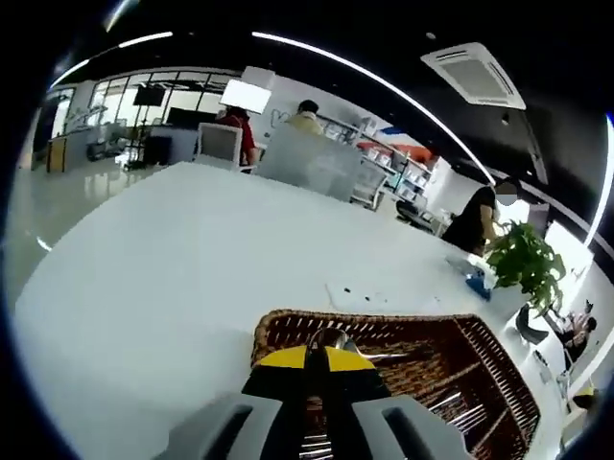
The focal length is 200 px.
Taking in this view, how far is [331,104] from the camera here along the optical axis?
3.681 meters

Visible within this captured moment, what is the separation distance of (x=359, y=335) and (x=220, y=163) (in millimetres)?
1767

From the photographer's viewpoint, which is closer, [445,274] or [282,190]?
[445,274]

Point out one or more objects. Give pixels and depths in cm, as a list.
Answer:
- slim metal utensil (331, 340): 12.0 cm

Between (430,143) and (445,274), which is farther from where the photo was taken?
(430,143)

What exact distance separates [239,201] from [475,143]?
15.002 feet

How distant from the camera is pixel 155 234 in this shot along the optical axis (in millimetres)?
227

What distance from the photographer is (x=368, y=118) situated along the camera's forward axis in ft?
12.082

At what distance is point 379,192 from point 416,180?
266.5cm

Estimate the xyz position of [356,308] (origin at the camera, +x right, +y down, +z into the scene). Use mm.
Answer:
(52, 81, 263)

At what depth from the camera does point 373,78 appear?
2282 mm

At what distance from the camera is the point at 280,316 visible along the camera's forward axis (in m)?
0.144

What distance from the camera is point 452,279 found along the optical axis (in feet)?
1.731

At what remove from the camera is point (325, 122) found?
3.824 meters

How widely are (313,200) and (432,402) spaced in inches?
25.47

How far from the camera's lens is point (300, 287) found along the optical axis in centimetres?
26.3

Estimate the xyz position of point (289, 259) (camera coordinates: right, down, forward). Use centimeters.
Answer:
(-4.5, 1.7, 31.3)

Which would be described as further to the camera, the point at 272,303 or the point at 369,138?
the point at 369,138
